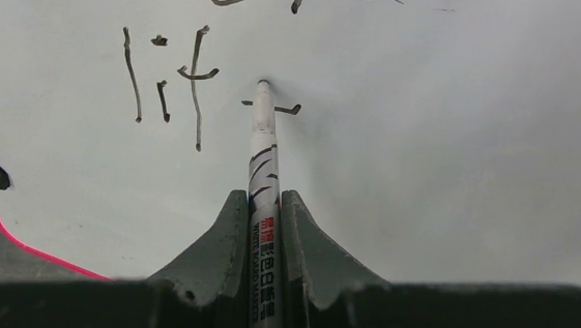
Camera-to-pixel [438, 272] range?
(A) 21.7 centimeters
(B) 72.6 centimeters
(C) 32.5 centimeters
(D) 48.6 centimeters
A
Compare the depth of pixel [168, 89] and pixel [195, 233]. Which is farther?
(A) pixel [195, 233]
(B) pixel [168, 89]
A
For pixel [579, 82] and pixel [112, 51], which is farther from the camera?
(A) pixel [579, 82]
(B) pixel [112, 51]
B
